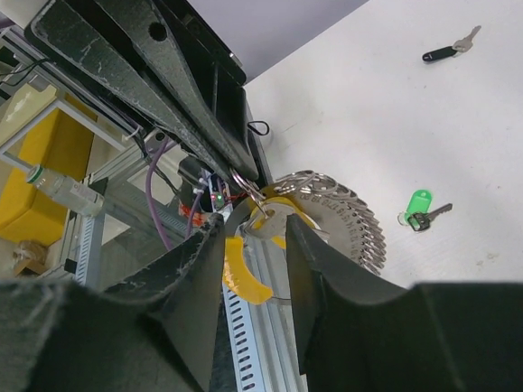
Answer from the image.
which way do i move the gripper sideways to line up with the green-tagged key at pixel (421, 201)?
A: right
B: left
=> A
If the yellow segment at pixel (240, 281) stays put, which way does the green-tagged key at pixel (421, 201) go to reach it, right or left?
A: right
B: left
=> B
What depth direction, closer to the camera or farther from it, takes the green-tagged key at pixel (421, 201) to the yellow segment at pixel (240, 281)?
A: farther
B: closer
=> B
